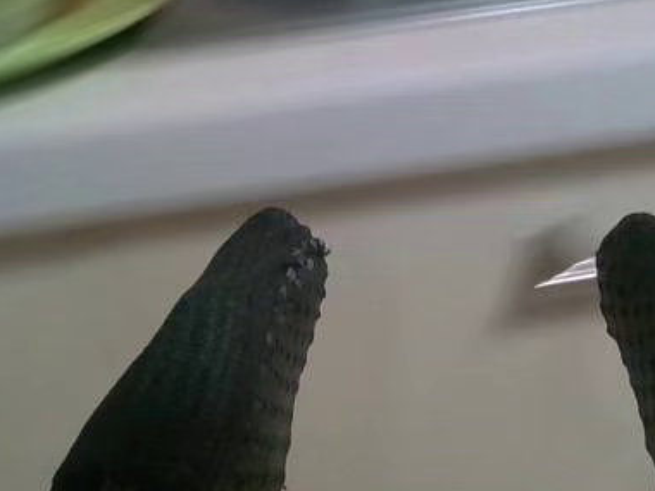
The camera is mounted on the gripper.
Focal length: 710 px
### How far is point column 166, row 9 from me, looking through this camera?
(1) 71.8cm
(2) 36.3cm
2

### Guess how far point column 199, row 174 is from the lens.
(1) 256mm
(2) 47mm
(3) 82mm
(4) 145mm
1

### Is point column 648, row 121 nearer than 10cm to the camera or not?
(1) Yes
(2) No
2

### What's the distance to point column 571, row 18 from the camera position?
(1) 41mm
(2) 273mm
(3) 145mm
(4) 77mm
2

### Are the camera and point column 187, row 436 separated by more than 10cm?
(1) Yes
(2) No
2

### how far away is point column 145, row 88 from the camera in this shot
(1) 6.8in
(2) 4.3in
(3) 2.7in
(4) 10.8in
4

